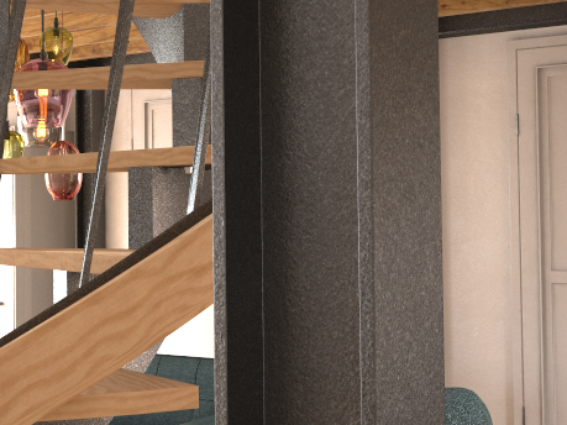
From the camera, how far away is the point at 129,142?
6.90 metres

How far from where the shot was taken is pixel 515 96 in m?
5.69

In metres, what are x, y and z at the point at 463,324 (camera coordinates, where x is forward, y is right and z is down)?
(5.86, 0.93, 0.58)

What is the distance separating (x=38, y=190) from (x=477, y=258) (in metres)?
2.78

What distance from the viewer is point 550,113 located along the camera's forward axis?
222 inches

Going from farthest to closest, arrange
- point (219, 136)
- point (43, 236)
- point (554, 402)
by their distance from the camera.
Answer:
point (43, 236) > point (554, 402) > point (219, 136)

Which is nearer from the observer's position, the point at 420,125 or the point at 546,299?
the point at 420,125

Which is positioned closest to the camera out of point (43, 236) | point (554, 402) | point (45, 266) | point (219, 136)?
point (219, 136)

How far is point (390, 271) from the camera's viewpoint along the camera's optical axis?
2.71 feet

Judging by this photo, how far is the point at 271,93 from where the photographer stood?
905 mm

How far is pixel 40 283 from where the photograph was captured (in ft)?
22.5

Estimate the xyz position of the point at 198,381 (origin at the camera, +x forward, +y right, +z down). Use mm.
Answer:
(4927, -385, 758)

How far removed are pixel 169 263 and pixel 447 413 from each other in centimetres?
105

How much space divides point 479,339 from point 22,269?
280cm

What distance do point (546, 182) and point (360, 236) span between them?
16.4ft

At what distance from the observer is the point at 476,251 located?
582 centimetres

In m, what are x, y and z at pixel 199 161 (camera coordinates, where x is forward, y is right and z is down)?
(2.00, -0.15, -0.09)

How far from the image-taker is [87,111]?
700 cm

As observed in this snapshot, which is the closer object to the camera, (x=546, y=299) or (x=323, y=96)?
(x=323, y=96)

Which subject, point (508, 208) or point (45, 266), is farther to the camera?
point (508, 208)

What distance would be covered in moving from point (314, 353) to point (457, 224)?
5063mm

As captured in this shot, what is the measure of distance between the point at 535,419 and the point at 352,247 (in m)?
5.03

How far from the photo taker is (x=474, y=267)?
583 cm
